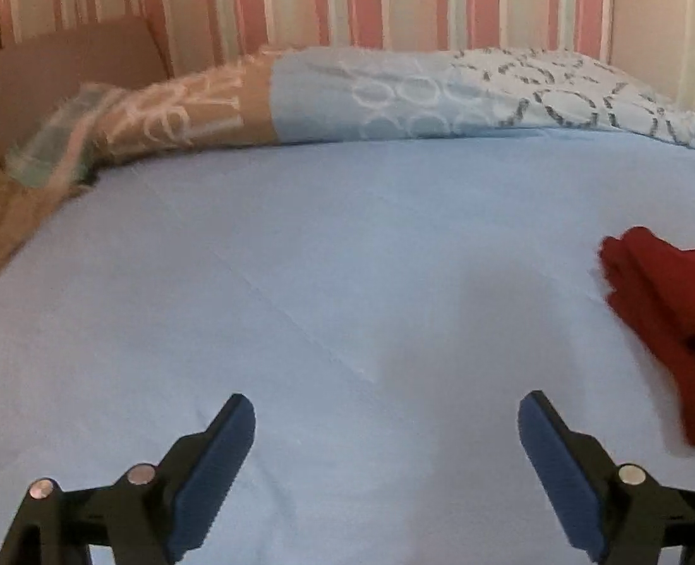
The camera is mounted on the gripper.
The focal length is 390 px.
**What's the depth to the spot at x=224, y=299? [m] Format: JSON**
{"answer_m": 0.426}

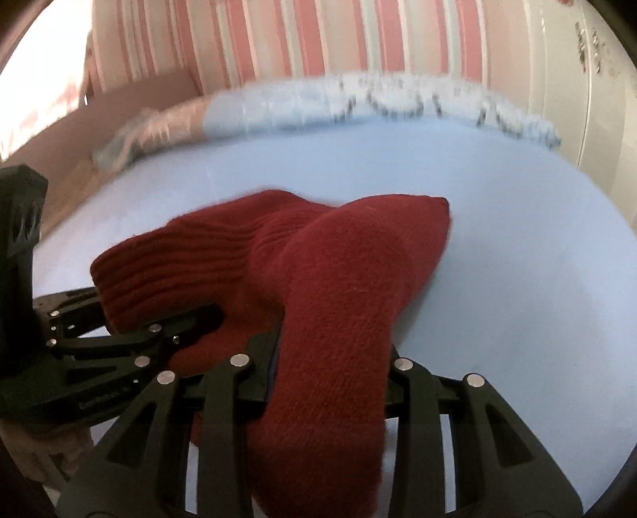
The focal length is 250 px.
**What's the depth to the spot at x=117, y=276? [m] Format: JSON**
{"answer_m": 0.107}

